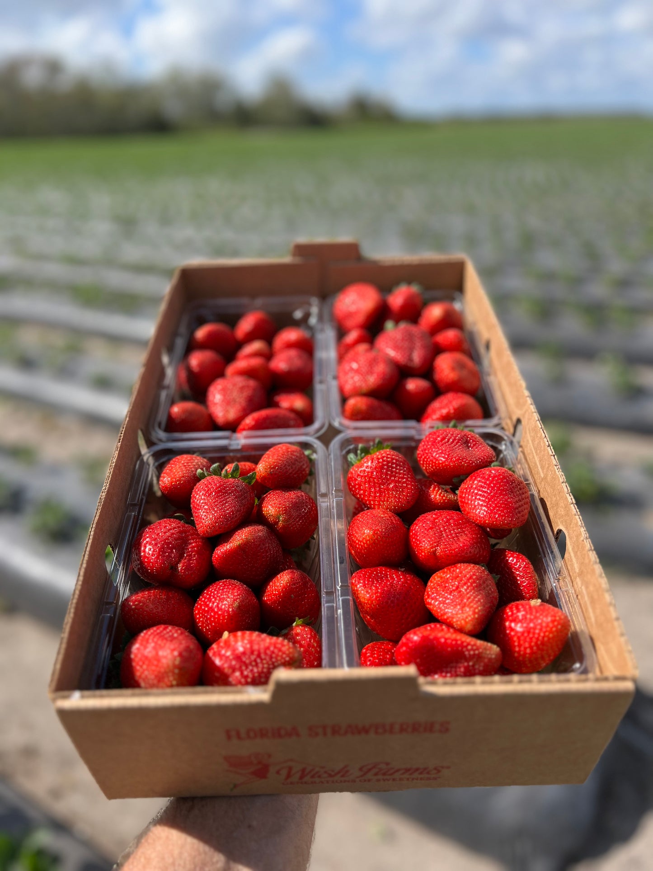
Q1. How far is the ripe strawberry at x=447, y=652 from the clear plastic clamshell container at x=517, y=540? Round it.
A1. 11 cm

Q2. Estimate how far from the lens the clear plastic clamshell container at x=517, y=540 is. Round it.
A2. 43 cm

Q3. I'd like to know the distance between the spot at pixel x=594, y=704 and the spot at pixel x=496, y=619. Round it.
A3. 7 cm

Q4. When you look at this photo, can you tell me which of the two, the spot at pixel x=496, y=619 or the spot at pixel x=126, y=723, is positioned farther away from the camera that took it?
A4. The spot at pixel x=496, y=619

